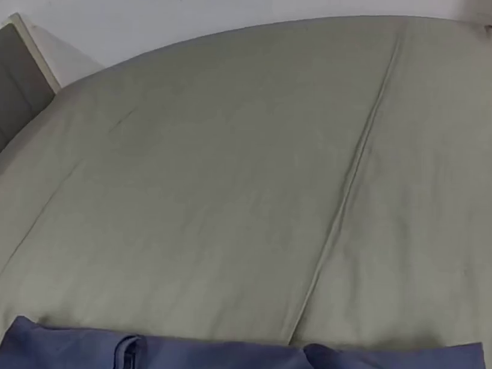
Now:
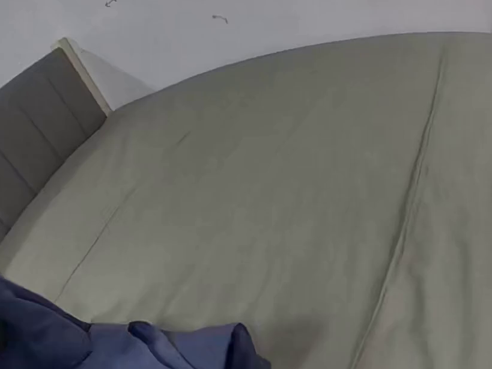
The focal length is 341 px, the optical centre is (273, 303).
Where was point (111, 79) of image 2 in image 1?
[61, 56]
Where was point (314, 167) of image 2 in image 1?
[254, 145]
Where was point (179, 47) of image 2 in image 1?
[131, 24]
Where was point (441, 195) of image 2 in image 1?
[383, 175]
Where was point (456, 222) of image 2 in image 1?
[397, 202]
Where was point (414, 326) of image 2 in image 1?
[349, 308]
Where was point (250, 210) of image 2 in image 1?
[187, 189]
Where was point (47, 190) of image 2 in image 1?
out of view
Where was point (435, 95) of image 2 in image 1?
[385, 76]
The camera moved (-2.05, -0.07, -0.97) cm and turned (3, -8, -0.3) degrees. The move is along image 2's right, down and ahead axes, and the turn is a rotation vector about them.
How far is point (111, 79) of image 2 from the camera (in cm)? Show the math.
Same point in image 1: (61, 56)
Lens distortion: too large to triangulate
Depth: about 103.1 cm
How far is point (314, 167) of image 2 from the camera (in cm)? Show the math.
Same point in image 1: (254, 145)
Lens distortion: too large to triangulate
Depth: about 44.4 cm
